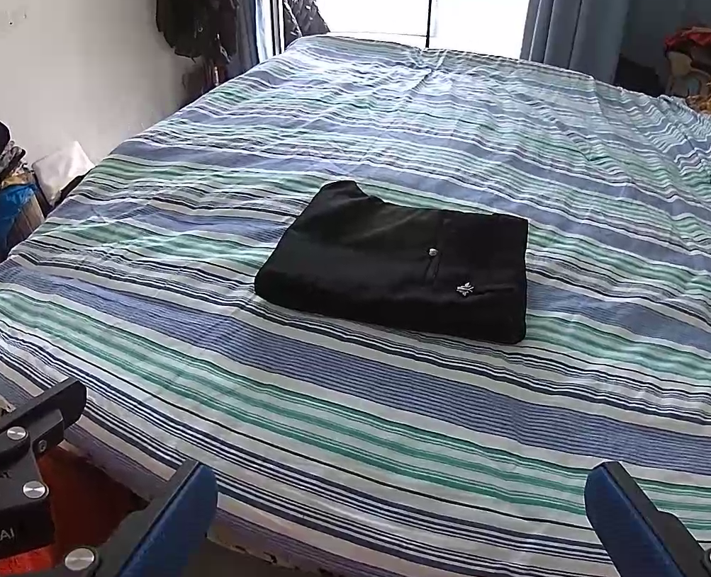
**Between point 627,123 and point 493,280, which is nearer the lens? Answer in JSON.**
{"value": "point 493,280"}

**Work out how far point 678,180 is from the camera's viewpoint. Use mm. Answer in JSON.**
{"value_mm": 814}

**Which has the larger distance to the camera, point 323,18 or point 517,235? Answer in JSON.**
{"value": "point 323,18"}

